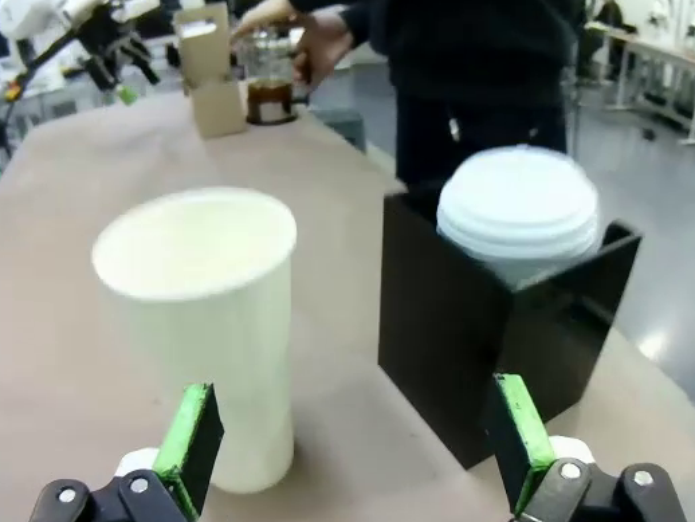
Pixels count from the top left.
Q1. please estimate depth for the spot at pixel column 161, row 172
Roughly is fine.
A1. I'd say 0.69 meters.

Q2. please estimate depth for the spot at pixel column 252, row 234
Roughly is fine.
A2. I'd say 0.23 meters.

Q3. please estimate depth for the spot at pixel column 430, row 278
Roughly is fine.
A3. I'd say 0.26 meters.

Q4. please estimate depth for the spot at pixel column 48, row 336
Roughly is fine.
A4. I'd say 0.38 meters.

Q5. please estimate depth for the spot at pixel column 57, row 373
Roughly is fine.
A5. I'd say 0.35 meters.

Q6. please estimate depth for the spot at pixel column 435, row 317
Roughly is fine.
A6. I'd say 0.27 meters.

